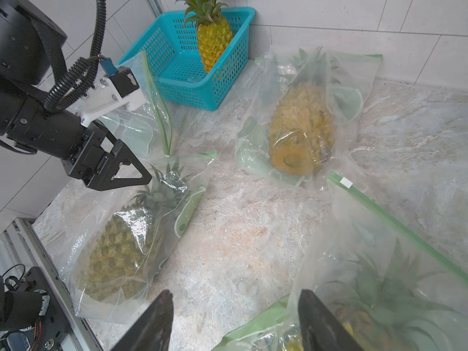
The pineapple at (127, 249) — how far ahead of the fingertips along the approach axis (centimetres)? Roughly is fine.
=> 18 centimetres
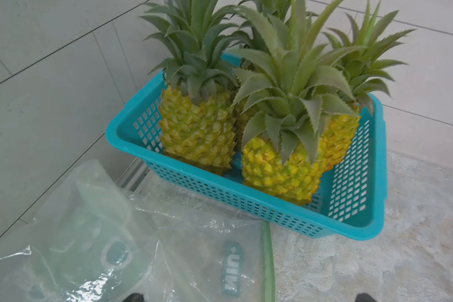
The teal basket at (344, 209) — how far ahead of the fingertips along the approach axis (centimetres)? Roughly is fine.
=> 18 centimetres
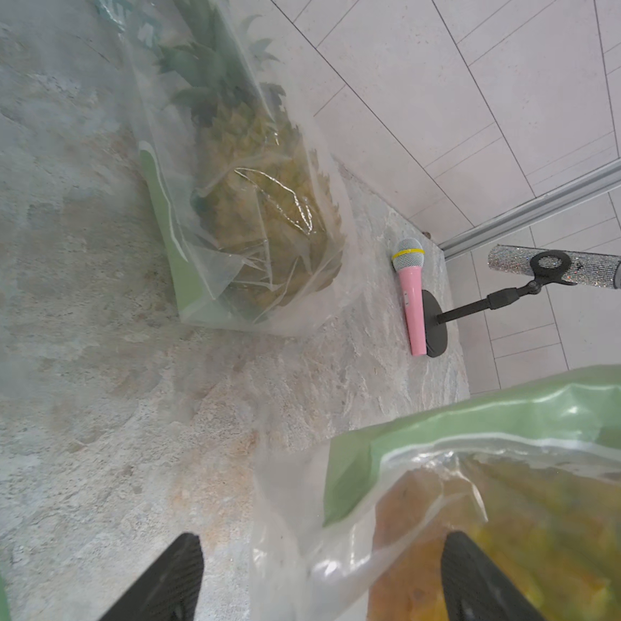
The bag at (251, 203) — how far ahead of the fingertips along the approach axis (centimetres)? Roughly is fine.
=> 18 centimetres
